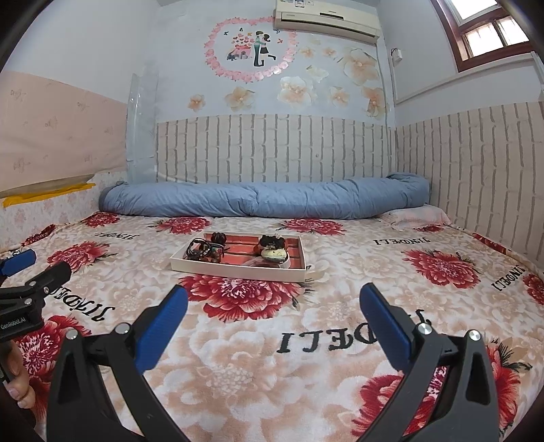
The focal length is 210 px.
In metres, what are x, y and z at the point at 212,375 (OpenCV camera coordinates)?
(-0.076, 0.192, 0.205)

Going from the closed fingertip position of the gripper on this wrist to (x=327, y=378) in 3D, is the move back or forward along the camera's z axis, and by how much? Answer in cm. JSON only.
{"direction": "forward", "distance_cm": 7.4}

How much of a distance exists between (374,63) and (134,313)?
2.031 m

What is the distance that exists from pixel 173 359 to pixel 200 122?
1467 mm

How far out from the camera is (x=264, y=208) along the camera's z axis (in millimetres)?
1021

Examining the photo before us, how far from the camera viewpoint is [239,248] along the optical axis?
643 millimetres

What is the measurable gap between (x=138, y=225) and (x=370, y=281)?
0.958 meters

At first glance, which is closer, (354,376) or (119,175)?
(354,376)

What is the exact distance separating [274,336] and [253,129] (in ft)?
4.385

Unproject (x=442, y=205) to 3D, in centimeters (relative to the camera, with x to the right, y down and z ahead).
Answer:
(97.2, -10.0, 90.9)

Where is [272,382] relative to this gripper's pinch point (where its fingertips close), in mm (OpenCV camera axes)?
(-2, 157, 71)

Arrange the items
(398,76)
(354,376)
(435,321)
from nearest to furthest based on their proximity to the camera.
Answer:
(354,376) < (435,321) < (398,76)

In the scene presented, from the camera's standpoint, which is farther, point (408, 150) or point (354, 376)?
point (408, 150)

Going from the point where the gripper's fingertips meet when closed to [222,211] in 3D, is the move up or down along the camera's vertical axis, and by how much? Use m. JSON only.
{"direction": "up", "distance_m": 0.095}

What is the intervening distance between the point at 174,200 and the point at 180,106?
0.809 meters

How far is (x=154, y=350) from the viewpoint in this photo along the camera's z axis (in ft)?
0.215

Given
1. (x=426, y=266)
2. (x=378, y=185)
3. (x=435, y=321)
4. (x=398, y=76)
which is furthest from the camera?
(x=398, y=76)

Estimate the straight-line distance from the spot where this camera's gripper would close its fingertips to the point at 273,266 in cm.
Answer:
36.8

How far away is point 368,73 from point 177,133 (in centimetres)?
154.8

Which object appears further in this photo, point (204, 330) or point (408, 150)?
point (408, 150)

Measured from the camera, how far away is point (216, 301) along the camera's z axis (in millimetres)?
379

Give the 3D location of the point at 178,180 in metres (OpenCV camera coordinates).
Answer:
(-0.691, -0.314, 1.412)

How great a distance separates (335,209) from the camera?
1.011 metres

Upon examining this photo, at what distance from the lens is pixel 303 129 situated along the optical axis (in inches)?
52.99

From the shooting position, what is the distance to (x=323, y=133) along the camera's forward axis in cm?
135.4

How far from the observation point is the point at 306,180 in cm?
143.7

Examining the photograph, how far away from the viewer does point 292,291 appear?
0.430m
